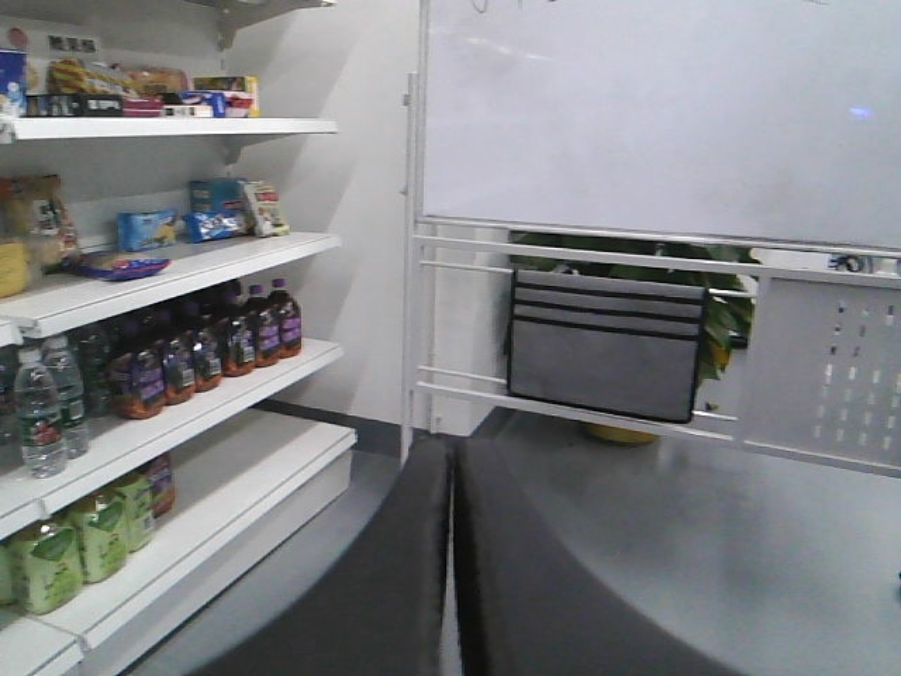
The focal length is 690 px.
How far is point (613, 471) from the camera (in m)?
2.131
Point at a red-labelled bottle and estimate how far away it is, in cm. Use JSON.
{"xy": [286, 309], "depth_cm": 174.2}
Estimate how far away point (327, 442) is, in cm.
188.3
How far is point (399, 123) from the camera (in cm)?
187.9
